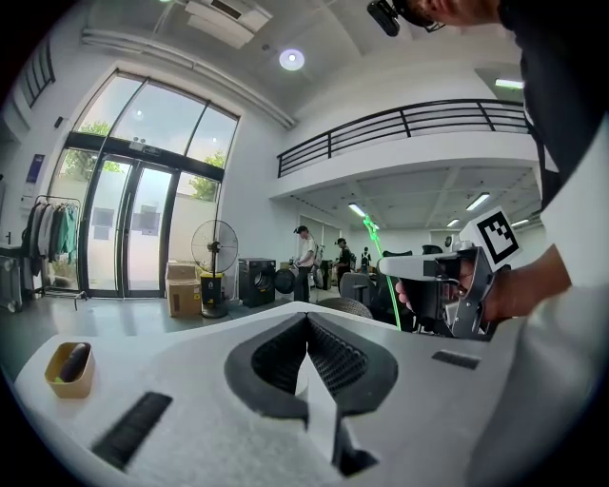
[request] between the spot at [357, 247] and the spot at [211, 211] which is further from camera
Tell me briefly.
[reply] The spot at [357, 247].
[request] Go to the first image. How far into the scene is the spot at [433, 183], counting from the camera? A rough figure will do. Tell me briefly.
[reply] Maybe 2.4 metres.
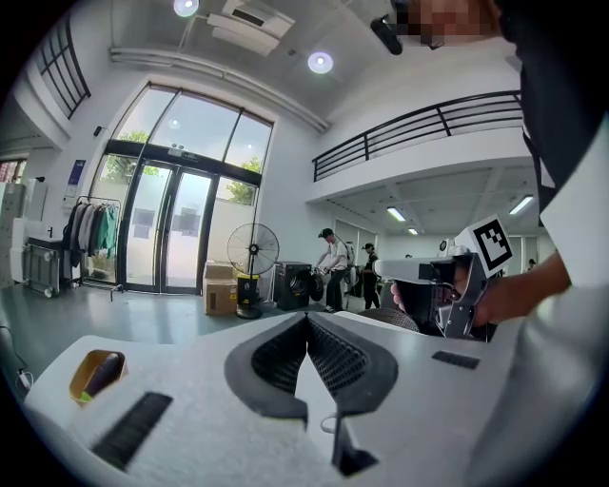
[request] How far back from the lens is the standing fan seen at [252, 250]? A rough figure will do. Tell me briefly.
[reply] Close to 2.2 metres.
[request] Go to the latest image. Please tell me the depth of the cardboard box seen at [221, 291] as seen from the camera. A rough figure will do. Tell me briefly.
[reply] Looks like 1.9 metres.
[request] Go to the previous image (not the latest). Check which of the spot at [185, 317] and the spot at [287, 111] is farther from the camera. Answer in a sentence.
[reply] The spot at [287, 111] lies farther out.
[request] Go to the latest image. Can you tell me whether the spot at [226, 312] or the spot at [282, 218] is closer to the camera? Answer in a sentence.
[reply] The spot at [226, 312] sits closer.
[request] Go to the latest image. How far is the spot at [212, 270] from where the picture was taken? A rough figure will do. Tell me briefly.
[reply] 2.2 metres from the camera.
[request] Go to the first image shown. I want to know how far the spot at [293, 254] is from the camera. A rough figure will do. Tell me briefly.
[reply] Looks like 4.5 metres.
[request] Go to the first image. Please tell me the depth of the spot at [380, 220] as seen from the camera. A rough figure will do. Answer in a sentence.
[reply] It's about 5.6 metres away.
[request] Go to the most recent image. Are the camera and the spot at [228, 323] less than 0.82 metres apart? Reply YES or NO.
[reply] NO.
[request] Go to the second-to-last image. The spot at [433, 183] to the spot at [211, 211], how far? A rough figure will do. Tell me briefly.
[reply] Around 4.9 metres, point to point.
